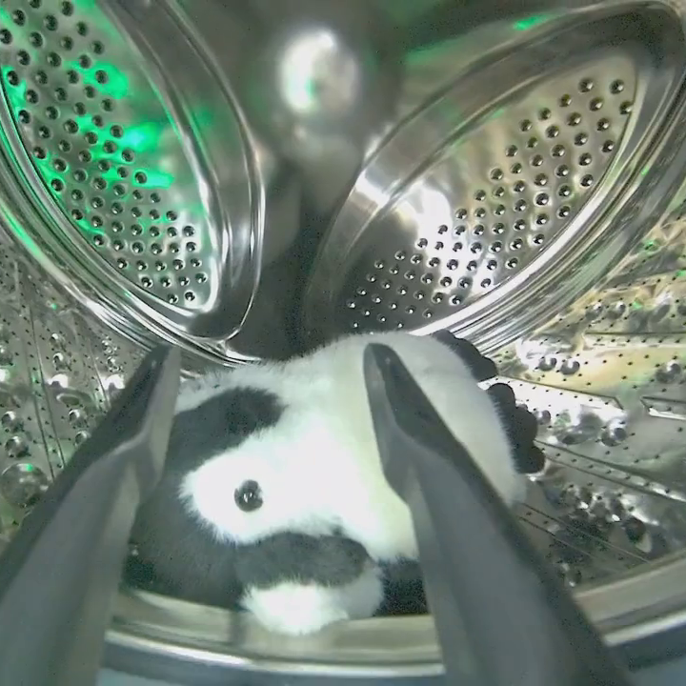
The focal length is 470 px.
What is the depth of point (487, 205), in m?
0.381
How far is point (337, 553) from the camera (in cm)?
20.0
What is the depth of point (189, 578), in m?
0.190
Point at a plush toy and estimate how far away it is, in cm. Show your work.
Position in the image: (323, 457)
Endpoints: (304, 354), (355, 619)
Span in the image = √((355 − 304)² + (619 − 354)²) = 270 px
Real span ≈ 11.8 cm
Distance from the camera = focal length × real span / span in the image = 470 × 11.8 / 270 = 20.5 cm
